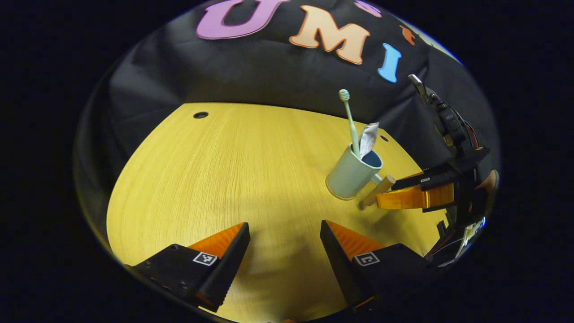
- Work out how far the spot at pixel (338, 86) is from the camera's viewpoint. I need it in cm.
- 50.5 cm.
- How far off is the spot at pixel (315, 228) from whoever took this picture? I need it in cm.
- 22.3 cm.
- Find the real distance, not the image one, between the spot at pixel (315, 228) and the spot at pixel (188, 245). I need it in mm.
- 215 mm.
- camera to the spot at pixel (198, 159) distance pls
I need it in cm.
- 27.3 cm.
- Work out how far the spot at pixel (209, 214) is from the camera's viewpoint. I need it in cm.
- 19.7 cm.
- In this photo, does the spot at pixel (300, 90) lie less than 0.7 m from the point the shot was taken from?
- Yes.
